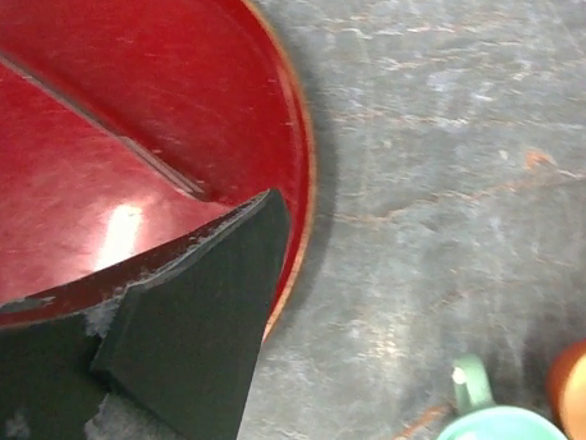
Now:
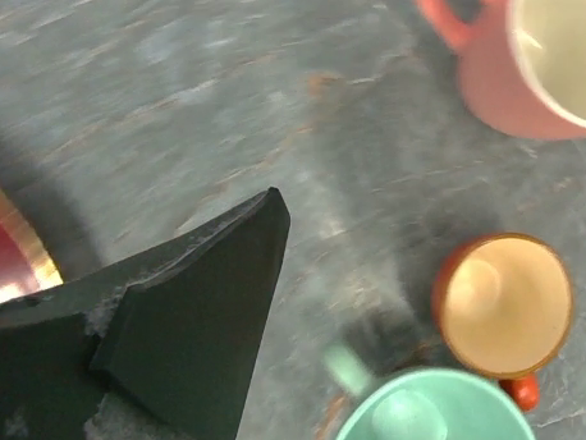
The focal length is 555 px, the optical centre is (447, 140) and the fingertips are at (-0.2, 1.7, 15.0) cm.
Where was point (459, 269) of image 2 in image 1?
[579, 362]
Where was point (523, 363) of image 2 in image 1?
out of view
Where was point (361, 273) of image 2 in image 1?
[499, 319]
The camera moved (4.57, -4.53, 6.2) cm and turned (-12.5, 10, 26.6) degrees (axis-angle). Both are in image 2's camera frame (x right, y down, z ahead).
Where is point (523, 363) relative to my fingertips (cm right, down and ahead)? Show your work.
Match in image 1: out of view, so can't triangulate
Estimated depth ≈ 25.0 cm
Right of the camera = (x - centre x) * depth / focal length = (523 - 447) * 25.0 / 555 = 3.4 cm
Down from the camera = (y - centre y) * depth / focal length = (363 - 140) * 25.0 / 555 = 10.0 cm
Offset = (right, down, depth) - fingertips = (3.4, 10.0, 25.0) - (-0.2, 1.7, 15.0) = (3.6, 8.3, 10.0) cm
Would the fingertips close on that exact spot? no
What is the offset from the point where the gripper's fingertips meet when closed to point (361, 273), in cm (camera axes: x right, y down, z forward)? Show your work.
Match in image 1: (499, 319)
Lens distortion: small
With the camera's turn undone = (499, 319) rotated by (12.5, -10, -26.6) degrees = (449, 177)
Disparity in y = 177 - 273 = -96 px
Pixels from centre = 177 - 140 = 37 px
Depth = (focal length * move down - pixels from centre * move ahead) / disparity = (555 * (-4.53) - 37 * 6.2) / (-96) = (-2514.15 - 229.4) / (-96) = -2743.55 / (-96) = 28.6 cm
Right of the camera = (x - centre x) * depth / focal length = (361 - 447) * 28.6 / 555 = -4.4 cm
Down from the camera = (y - centre y) * depth / focal length = (273 - 140) * 28.6 / 555 = 6.9 cm
Offset = (right, down, depth) - fingertips = (-4.4, 6.9, 28.6) - (-0.2, 1.7, 15.0) = (-4.2, 5.2, 13.6) cm
Would the fingertips close on that exact spot? no
